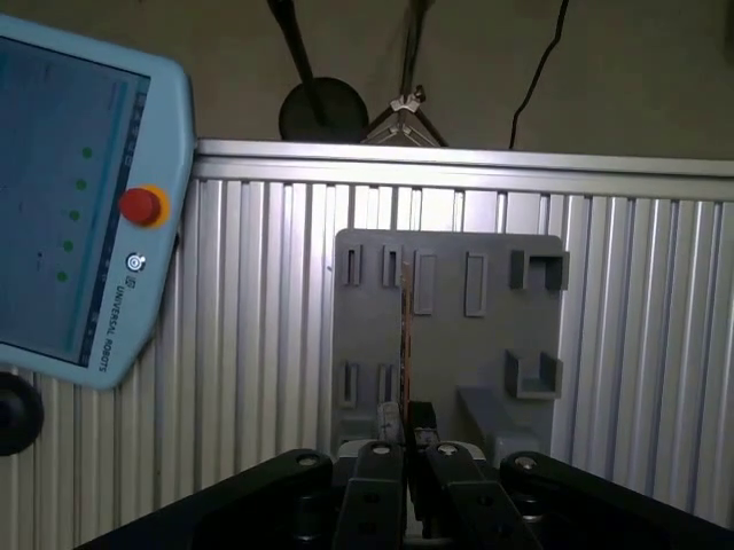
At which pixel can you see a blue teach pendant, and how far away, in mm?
[69, 205], 391 mm

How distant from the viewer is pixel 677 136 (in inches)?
48.74

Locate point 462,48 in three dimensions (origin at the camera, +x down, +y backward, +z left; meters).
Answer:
(-0.637, -1.240, -0.262)

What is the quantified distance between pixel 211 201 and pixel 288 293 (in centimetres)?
11.2

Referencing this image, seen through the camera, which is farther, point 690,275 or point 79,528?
point 79,528

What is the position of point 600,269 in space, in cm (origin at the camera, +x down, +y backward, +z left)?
(-0.9, -41.9, -21.6)

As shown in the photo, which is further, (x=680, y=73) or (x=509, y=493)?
(x=680, y=73)

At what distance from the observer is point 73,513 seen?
1.458 ft

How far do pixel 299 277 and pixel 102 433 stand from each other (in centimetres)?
24.8

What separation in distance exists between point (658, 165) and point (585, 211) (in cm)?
7.7

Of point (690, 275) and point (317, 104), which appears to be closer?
point (690, 275)

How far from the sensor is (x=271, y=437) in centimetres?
43.4

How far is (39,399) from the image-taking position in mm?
438

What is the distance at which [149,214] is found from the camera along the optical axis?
0.366m

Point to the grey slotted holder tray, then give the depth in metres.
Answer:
(459,343), 0.419 metres

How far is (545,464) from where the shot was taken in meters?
0.112

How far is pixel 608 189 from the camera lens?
0.415m

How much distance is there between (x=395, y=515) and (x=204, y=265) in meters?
0.383

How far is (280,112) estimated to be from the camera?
1219 mm
